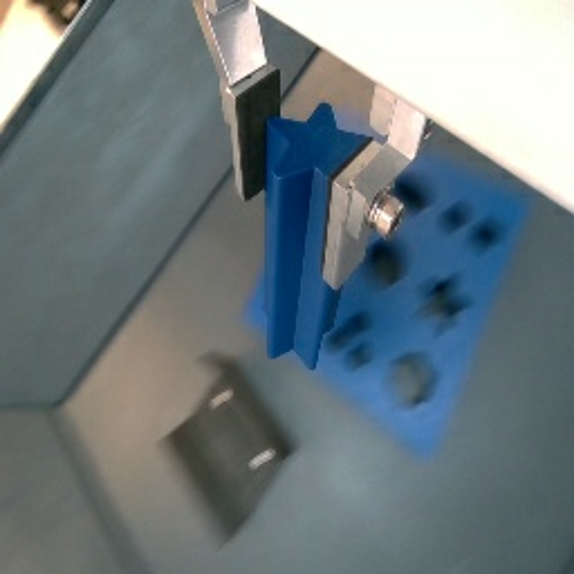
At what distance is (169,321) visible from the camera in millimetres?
489

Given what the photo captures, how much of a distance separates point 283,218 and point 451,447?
34.5 cm

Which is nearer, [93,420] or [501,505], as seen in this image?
[501,505]

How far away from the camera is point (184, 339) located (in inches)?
18.84

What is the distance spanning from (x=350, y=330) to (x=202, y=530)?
0.260 meters

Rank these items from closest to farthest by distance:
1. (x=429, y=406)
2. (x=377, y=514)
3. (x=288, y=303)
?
(x=288, y=303) < (x=429, y=406) < (x=377, y=514)

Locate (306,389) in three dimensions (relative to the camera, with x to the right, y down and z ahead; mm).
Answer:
(31, 94, 428)

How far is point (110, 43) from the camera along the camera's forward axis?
427mm

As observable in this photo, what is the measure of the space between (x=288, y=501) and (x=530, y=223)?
0.372 m

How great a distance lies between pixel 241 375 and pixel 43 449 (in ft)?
0.932

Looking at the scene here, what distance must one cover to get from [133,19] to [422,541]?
0.566 meters

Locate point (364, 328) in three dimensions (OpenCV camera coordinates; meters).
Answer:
(0.091, 0.034, 0.381)

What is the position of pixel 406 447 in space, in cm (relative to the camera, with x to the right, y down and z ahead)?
(14.2, 13.5, 39.1)

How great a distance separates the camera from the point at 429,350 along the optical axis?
0.356 meters

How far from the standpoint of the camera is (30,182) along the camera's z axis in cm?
43.3

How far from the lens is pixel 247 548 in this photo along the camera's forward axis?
41.2cm

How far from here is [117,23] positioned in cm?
42.5

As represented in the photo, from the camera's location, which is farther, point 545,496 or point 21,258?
point 21,258

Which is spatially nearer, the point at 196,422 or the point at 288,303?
the point at 288,303

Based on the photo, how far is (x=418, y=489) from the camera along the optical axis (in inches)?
14.98

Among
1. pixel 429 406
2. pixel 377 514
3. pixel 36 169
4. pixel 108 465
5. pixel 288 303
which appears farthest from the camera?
pixel 108 465

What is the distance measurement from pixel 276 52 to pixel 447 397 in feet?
1.308

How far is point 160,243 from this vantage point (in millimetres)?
495
